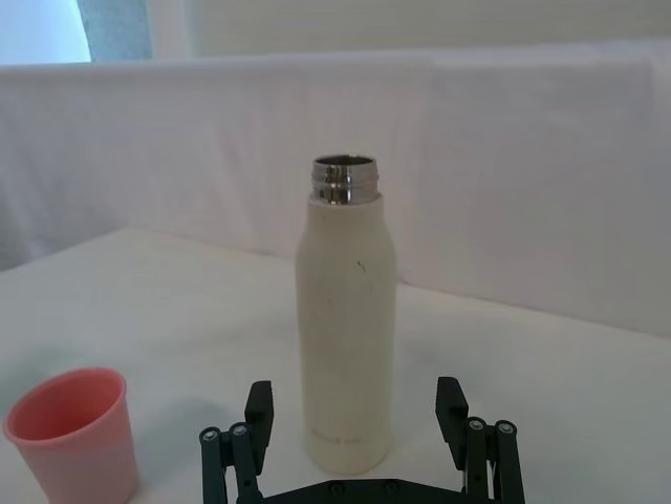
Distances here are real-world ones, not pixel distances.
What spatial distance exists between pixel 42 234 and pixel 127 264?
0.47m

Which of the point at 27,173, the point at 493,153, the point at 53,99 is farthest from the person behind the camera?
the point at 27,173

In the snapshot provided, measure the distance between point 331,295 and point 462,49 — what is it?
0.34m

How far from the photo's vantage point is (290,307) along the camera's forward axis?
1.750 ft

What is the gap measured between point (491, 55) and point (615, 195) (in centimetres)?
19.4

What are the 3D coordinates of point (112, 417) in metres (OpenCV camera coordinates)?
(-0.142, 0.100, 0.257)

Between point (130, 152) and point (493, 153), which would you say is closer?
point (493, 153)

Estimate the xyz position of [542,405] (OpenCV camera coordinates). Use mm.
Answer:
(181, 131, 364)

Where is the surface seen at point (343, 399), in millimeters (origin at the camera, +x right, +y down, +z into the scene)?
(3, 95, 277)

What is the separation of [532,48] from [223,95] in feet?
1.30

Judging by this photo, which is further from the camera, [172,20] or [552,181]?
[172,20]

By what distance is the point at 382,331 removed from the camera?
0.27 meters

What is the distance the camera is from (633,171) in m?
0.41

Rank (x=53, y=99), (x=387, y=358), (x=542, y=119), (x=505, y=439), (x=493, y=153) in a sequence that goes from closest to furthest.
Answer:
(x=505, y=439) → (x=387, y=358) → (x=542, y=119) → (x=493, y=153) → (x=53, y=99)

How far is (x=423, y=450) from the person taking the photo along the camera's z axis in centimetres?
32.3

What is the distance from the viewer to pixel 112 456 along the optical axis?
0.27 meters

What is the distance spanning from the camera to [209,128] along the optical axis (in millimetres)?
619

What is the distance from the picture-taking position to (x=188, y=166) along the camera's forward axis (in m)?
0.67

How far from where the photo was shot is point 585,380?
0.39 meters

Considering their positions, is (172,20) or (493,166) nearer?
(493,166)

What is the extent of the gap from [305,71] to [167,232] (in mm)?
414

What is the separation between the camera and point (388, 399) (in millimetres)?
303

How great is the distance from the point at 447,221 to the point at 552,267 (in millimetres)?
132
